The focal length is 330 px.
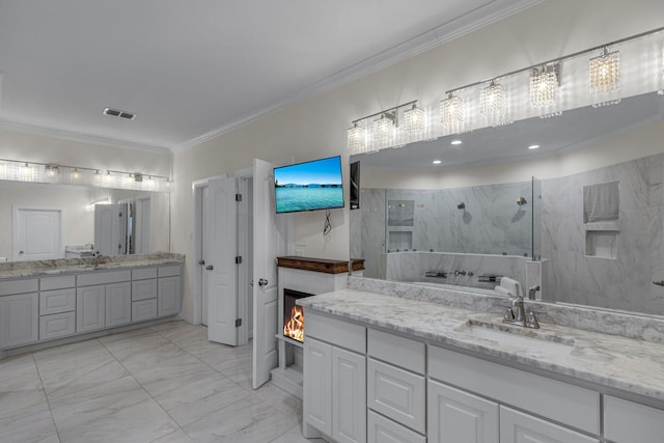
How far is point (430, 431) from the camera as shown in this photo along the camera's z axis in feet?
5.23

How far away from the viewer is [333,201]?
2701 millimetres

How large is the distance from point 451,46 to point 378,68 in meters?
0.59

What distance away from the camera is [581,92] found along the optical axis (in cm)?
171

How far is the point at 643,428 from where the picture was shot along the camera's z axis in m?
1.09

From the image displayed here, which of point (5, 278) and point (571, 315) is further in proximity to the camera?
point (5, 278)

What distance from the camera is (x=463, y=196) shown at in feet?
6.92

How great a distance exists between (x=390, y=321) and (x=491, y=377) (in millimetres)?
530

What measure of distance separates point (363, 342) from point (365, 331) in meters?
0.07

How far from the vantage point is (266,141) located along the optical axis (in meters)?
3.62

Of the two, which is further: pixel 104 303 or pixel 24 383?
pixel 104 303

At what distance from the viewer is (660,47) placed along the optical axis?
59.6 inches

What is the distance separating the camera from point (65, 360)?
3518mm

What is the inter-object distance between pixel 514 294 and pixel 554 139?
0.88 meters

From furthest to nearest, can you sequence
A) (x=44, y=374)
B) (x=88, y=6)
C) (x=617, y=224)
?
(x=44, y=374) → (x=88, y=6) → (x=617, y=224)

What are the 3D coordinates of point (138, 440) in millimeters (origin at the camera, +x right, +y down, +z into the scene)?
(-1298, 1468, 2189)

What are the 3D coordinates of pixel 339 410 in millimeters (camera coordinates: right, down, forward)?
(48, 1158, 2002)

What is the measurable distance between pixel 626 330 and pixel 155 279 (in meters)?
5.05

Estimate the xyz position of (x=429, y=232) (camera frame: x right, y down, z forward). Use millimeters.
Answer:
(668, 79, 2248)

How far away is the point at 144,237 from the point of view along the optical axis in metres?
4.94

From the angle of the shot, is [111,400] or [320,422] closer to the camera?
[320,422]

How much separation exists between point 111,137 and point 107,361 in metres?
3.03

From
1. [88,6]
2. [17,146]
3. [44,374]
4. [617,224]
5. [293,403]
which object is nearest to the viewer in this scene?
[617,224]
